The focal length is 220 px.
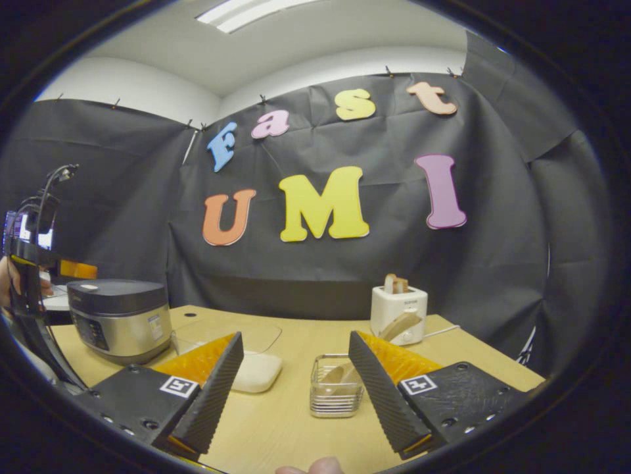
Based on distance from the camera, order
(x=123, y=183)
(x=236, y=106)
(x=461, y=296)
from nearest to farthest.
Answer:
1. (x=461, y=296)
2. (x=123, y=183)
3. (x=236, y=106)

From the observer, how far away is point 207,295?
3.189 feet

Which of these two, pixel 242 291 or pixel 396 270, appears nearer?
pixel 396 270

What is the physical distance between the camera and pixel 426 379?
66mm

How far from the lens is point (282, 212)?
2.882 ft

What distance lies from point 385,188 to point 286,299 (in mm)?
603

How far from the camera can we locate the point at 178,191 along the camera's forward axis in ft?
3.838

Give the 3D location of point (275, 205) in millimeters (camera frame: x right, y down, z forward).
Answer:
(-164, -157, 898)

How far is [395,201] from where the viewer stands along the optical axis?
0.716m

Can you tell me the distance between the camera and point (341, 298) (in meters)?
0.746

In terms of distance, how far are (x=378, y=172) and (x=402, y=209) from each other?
0.589ft

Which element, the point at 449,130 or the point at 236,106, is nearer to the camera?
the point at 449,130

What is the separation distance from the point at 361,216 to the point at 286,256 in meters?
0.334

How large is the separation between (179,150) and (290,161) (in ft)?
3.045

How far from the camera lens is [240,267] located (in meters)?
0.913

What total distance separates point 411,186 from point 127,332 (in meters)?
0.928

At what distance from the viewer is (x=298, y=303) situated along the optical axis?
0.797 metres

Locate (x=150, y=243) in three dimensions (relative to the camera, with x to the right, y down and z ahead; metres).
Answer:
(-0.940, 0.015, 0.977)

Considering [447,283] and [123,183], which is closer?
[447,283]

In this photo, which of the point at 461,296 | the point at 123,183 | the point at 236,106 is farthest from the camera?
the point at 236,106

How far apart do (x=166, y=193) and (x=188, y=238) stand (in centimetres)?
39.9

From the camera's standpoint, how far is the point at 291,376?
35.3 cm

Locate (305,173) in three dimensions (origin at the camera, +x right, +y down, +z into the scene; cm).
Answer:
(-3.6, -30.2, 86.9)
